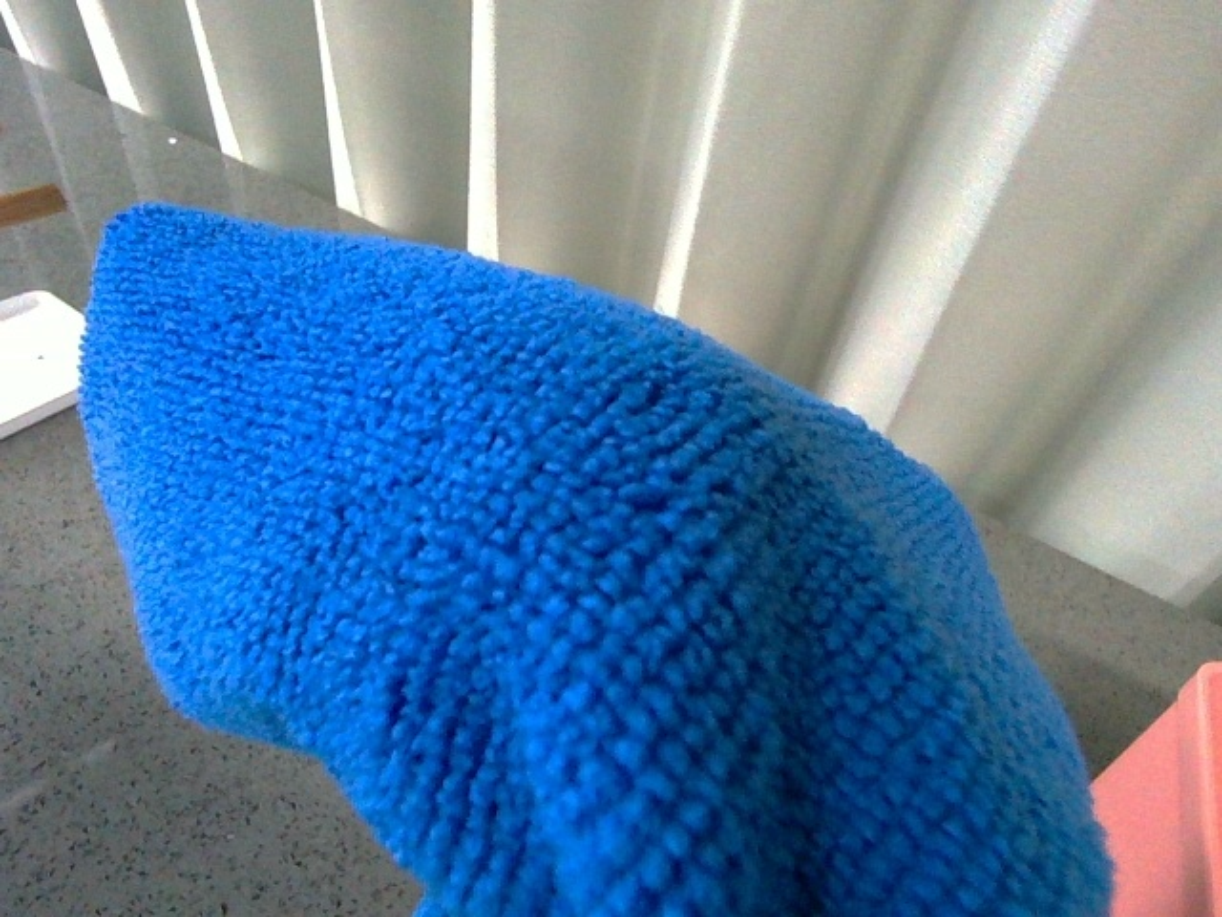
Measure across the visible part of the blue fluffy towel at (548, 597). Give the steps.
Real size ≈ 10.9 cm
Edge pixels: (114, 531), (1037, 673)
Apparent size = √((1037 − 114)² + (673 − 531)²) = 934 px
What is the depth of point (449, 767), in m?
0.063
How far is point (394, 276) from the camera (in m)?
0.091
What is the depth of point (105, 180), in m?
0.662
